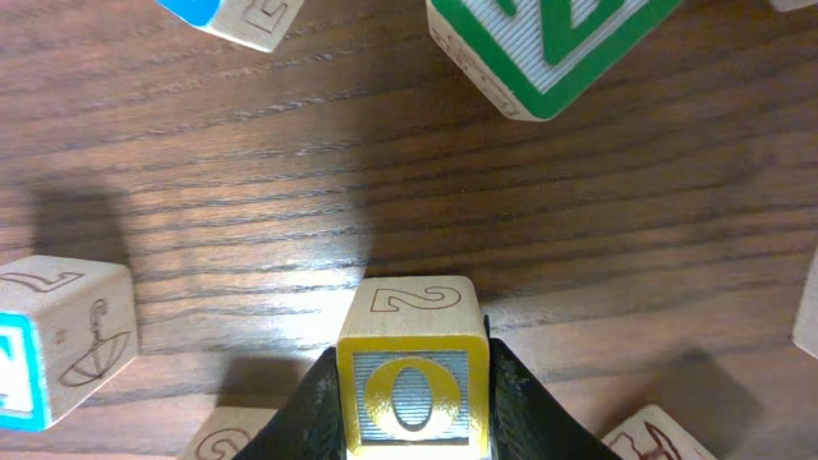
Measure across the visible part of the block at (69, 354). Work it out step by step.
Physical size ≈ 3.9 cm
Endpoints: (69, 260), (69, 410)
Apparent size = 410 - 260 = 150 px
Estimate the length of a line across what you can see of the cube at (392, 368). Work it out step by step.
Physical size ≈ 2.9 cm
Endpoints: (339, 368), (488, 368)
Apparent size = 488 - 339 = 149 px
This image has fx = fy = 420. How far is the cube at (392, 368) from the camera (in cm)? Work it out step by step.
Depth = focal length × physical size / apparent size = 420 × 2.9 / 149 = 8.2 cm
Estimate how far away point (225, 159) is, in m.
0.10
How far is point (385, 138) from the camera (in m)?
0.10
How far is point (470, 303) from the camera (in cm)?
9.2
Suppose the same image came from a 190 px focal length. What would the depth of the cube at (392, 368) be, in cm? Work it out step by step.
Depth = focal length × physical size / apparent size = 190 × 2.9 / 149 = 3.7 cm
